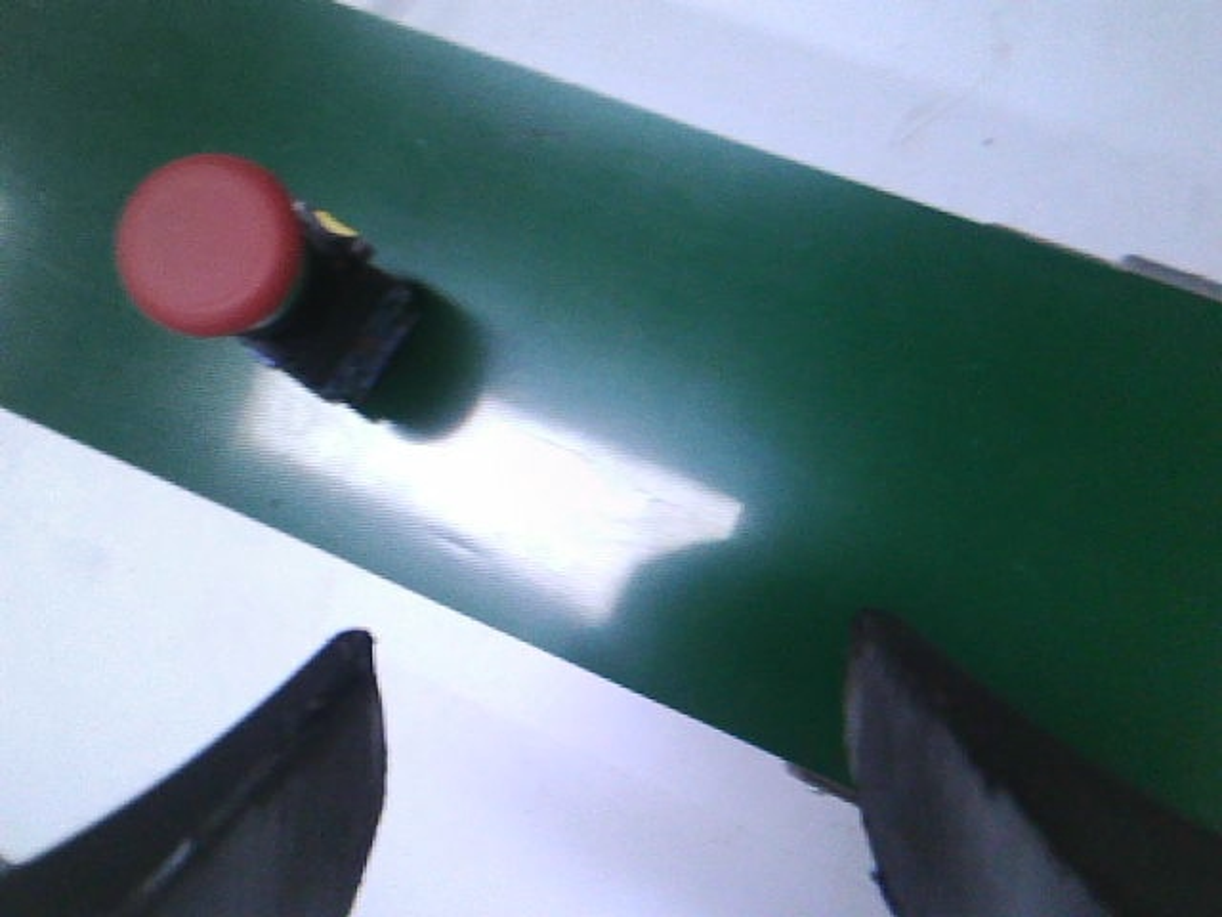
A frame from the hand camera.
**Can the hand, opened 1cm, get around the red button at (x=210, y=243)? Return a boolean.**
false

